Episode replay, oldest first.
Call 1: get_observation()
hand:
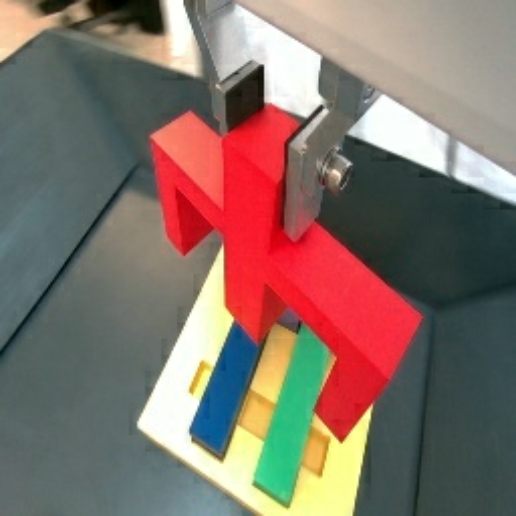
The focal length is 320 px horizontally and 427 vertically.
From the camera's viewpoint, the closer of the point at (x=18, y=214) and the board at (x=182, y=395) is the board at (x=182, y=395).
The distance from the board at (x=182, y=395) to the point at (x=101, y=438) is 120 millimetres.
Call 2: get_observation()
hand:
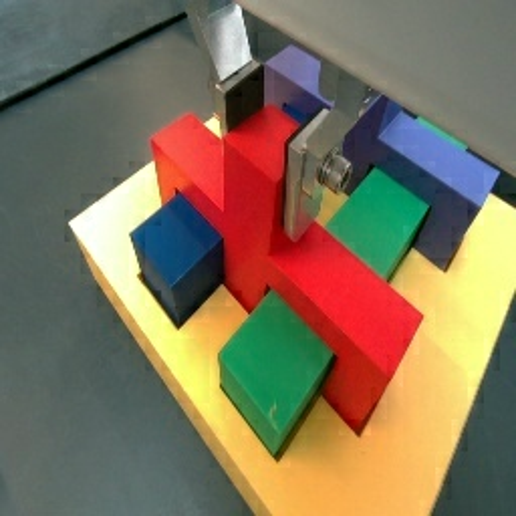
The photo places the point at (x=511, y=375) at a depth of 224 millimetres.
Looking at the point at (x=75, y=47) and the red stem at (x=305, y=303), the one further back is the point at (x=75, y=47).
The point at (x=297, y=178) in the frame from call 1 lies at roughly 119 millimetres from the camera.
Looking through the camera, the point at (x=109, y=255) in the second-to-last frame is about 496 millimetres away.
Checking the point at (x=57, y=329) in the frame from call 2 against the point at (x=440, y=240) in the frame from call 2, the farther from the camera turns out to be the point at (x=57, y=329) in the frame from call 2.
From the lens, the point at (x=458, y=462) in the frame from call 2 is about 196 millimetres away.
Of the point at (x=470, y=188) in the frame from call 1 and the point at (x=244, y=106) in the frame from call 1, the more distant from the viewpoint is the point at (x=470, y=188) in the frame from call 1.
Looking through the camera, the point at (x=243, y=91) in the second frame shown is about 127 millimetres away.
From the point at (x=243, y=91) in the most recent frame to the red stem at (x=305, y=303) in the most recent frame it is 72 millimetres.
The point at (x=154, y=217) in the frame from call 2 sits 174 millimetres from the camera.
